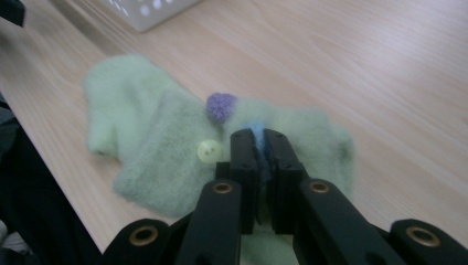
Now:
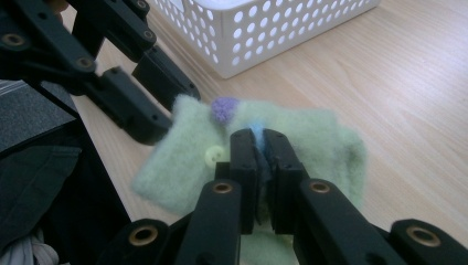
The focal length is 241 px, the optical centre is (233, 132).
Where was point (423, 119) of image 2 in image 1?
[329, 40]
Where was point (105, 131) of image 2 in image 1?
[23, 94]
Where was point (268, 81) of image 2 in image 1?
[184, 28]
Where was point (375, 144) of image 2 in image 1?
[283, 66]
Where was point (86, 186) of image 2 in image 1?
[27, 158]
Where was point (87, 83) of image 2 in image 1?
moved
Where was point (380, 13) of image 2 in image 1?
out of view
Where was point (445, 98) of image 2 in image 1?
[351, 20]
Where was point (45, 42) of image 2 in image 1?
moved
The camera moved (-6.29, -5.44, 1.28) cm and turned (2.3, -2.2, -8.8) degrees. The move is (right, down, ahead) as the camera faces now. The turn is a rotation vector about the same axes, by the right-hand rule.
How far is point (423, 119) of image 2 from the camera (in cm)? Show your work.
In image 1: (329, 40)
Lens distortion: small
Without the rotation = (329, 40) rotated by (-2.3, 2.2, 8.8) degrees = (351, 66)
Parallax in x = 351 - 423 = -72 px
Pixels from centre = 351 - 233 = 118 px
Depth = (focal length * move right - pixels from centre * move ahead) / parallax = (241 * (-6.29) - 118 * 1.28) / (-72) = (-1515.89 - 151.04) / (-72) = -1666.93 / (-72) = 23.2 cm
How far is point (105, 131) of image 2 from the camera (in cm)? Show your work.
In image 1: (23, 94)
Lens distortion: small
Without the rotation = (23, 94) rotated by (-2.3, 2.2, 8.8) degrees = (47, 75)
Parallax in x = 47 - 105 = -58 px
Pixels from centre = 47 - 233 = -186 px
Depth = (focal length * move right - pixels from centre * move ahead) / parallax = (241 * (-6.29) - (-186) * 1.28) / (-58) = (-1515.89 - (-238.08)) / (-58) = -1277.81 / (-58) = 22.0 cm
